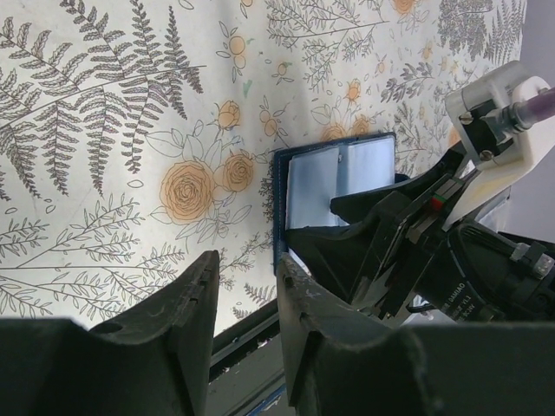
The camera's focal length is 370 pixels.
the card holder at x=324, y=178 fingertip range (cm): 17.1
